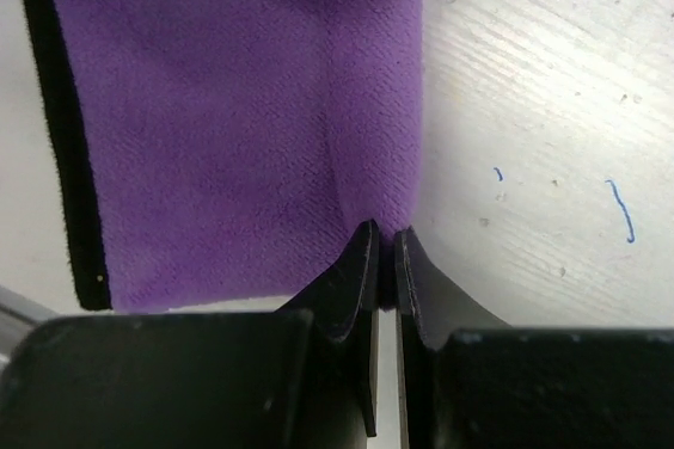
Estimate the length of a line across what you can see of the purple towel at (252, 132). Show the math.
Real size ≈ 11.6 cm
Edges: (85, 132), (420, 132)
Size in pixels = 420 − 85 = 335 px
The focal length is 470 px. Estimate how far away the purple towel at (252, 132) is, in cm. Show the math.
Distance = focal length × real size ÷ size in pixels = 470 × 11.6 ÷ 335 = 16.3 cm
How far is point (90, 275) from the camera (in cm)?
16.8
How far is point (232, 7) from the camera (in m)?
0.154
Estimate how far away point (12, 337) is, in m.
0.192
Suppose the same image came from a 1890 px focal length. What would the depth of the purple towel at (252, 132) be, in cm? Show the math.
Distance = focal length × real size ÷ size in pixels = 1890 × 11.6 ÷ 335 = 65.4 cm
